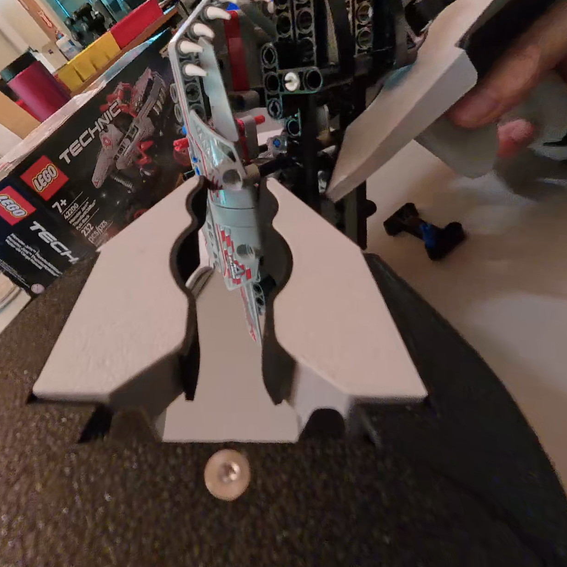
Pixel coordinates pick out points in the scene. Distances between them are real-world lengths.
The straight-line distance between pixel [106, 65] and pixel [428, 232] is 201.1 cm.
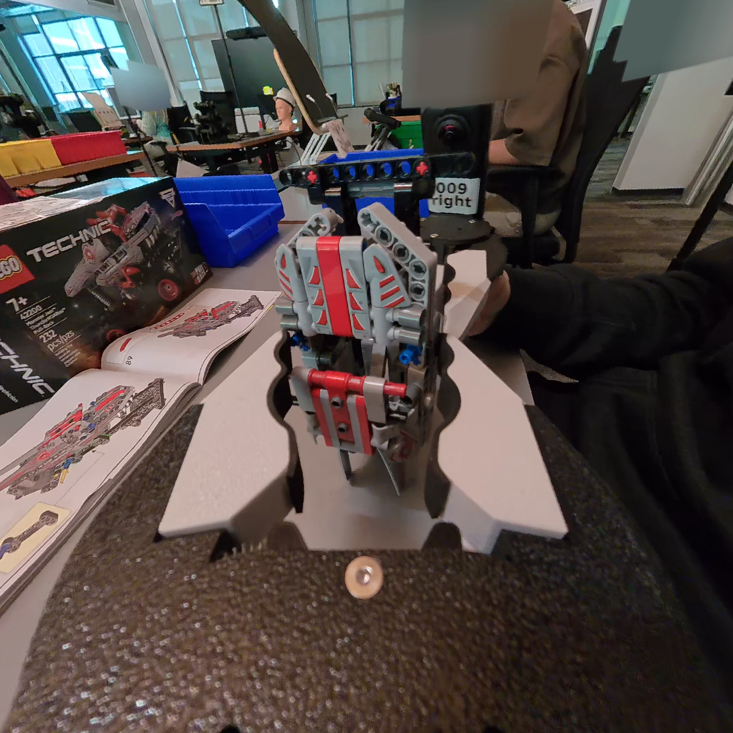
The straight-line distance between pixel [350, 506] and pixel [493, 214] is 114.5 cm.
